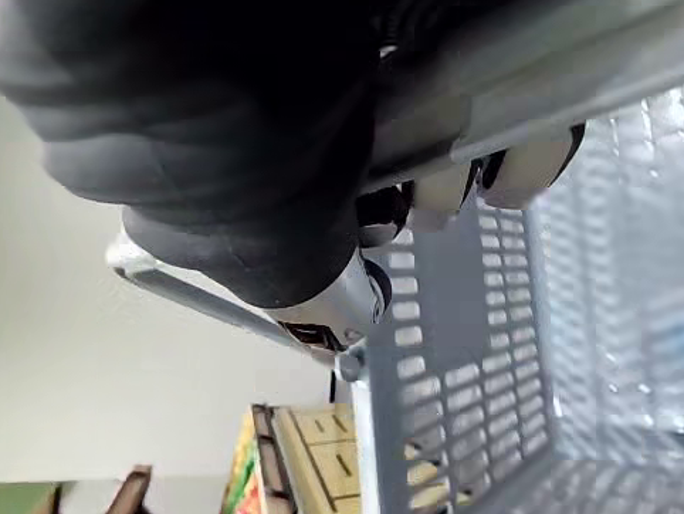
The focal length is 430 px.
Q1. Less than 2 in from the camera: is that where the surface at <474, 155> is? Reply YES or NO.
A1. NO

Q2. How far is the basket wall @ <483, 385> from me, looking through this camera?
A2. 10.0 in

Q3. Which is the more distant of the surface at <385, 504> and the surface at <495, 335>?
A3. the surface at <495, 335>

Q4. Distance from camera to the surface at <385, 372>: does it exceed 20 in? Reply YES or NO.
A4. NO

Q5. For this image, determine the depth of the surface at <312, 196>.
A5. 2.5 in

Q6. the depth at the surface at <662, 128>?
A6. 9.5 in

